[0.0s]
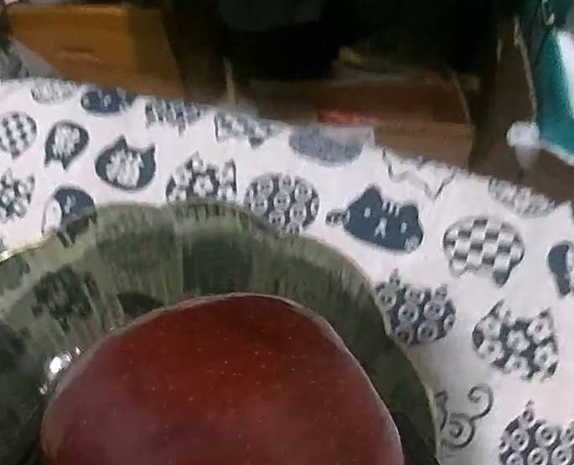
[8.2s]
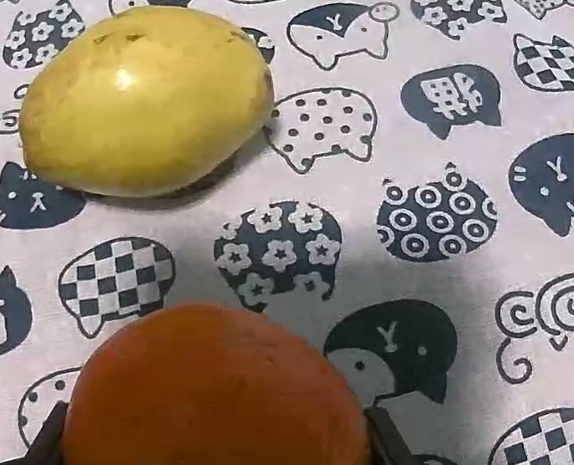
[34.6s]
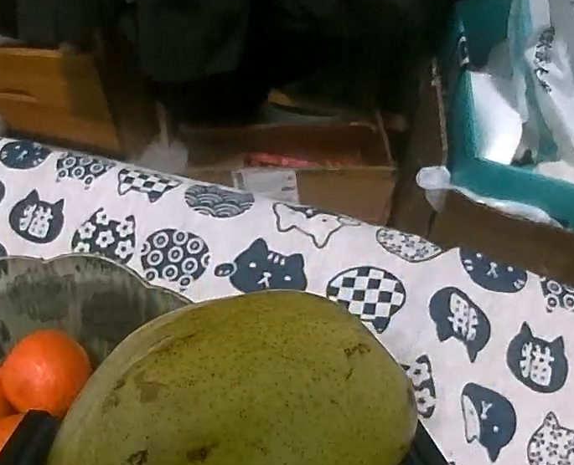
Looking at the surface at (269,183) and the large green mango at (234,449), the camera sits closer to the large green mango at (234,449).
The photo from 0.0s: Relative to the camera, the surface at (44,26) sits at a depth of 73.2 cm.
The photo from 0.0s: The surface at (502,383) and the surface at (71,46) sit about 79.4 cm from each other.
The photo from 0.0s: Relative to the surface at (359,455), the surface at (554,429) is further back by 10.8 cm.
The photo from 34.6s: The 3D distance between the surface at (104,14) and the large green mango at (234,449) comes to 53.1 cm.
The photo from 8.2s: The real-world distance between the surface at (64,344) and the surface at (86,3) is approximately 15.7 cm.
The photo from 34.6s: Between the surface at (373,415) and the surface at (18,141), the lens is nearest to the surface at (373,415).
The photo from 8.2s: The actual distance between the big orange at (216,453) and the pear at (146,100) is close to 9.4 cm.
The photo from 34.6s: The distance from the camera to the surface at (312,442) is 8.2 cm.
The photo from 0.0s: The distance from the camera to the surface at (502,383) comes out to 19.4 cm.
